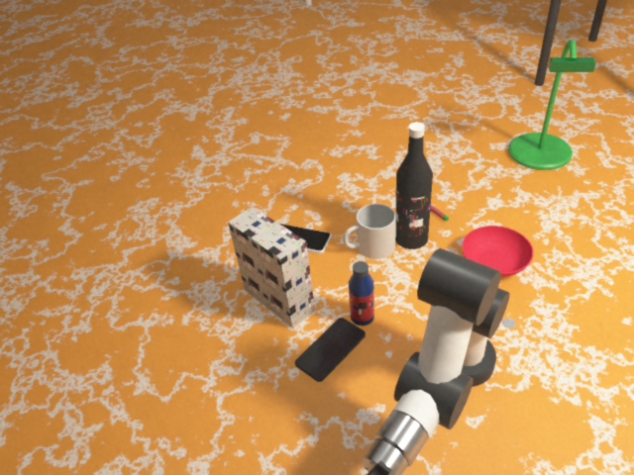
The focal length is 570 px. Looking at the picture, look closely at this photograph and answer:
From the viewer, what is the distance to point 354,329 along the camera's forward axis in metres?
1.13

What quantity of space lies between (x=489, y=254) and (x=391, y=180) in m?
0.35

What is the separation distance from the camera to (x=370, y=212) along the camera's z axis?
4.243ft

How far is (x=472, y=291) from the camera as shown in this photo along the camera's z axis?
0.77m

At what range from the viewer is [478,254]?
125.9 cm

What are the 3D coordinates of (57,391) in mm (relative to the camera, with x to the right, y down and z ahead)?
(-496, 295, 1089)

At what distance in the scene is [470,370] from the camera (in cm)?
101.0

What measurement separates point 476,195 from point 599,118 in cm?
51.4

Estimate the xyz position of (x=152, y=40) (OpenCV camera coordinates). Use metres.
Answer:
(-0.661, -0.792, 2.278)

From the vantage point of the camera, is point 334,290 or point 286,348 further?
point 334,290

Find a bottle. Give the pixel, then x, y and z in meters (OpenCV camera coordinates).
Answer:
(413,193), at (0.201, -0.092, 1.184)

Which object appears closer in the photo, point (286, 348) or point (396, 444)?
point (396, 444)

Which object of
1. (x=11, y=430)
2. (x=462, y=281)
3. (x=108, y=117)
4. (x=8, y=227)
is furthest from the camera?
(x=108, y=117)

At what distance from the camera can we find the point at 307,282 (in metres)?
1.11

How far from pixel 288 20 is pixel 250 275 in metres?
1.50

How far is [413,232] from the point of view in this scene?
1.26 m

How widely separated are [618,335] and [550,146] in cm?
60.7

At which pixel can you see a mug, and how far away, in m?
(370, 237), 1.239 m

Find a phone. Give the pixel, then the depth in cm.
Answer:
[330, 349], 109.9 cm

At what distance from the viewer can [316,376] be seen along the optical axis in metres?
1.06
